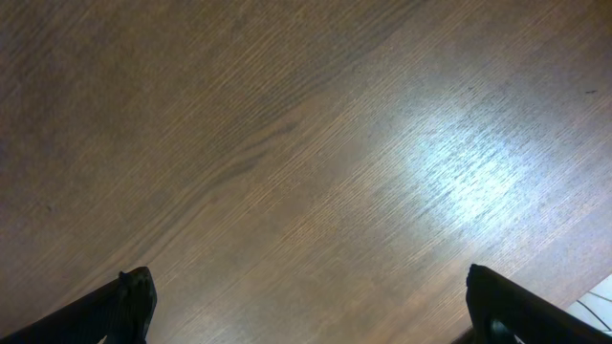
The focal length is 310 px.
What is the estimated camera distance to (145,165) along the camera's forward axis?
0.27 m

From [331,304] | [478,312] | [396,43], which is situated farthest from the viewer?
[331,304]

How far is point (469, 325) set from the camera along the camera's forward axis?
1.167 feet

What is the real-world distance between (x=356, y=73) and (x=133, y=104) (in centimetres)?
18.8

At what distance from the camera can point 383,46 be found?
0.870 feet

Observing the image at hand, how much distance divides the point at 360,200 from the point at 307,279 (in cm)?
9.8

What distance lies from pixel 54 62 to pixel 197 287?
0.744 feet

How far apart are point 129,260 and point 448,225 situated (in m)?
0.31

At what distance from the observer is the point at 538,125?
0.30 m

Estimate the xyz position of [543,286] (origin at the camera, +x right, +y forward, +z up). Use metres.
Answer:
(0.277, 0.353, -0.133)

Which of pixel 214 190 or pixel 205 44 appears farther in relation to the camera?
pixel 214 190

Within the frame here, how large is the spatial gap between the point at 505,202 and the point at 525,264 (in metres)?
0.09

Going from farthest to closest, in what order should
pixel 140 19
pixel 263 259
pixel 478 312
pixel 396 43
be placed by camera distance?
pixel 263 259
pixel 396 43
pixel 140 19
pixel 478 312

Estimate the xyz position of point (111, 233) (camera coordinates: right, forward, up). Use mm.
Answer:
(-173, 279, -57)

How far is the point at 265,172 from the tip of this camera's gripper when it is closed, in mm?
193

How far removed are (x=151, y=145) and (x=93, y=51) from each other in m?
0.08

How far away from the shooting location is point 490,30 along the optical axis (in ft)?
0.89

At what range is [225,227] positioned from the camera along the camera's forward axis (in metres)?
0.29

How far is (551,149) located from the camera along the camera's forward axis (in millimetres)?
309

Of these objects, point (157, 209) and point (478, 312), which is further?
point (157, 209)

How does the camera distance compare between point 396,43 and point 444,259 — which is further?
point 444,259

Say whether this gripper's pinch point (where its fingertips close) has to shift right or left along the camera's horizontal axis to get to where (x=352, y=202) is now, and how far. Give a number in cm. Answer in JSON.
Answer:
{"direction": "right", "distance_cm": 4.7}

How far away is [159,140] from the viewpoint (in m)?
0.26

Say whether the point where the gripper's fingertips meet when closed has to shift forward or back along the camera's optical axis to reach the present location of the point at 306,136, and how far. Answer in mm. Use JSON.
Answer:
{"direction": "forward", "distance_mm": 182}

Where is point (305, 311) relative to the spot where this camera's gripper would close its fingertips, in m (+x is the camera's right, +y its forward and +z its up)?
(0.003, 0.229, -0.112)

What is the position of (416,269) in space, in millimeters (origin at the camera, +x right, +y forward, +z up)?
(120, 327, -105)

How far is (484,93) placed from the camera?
28.6 cm
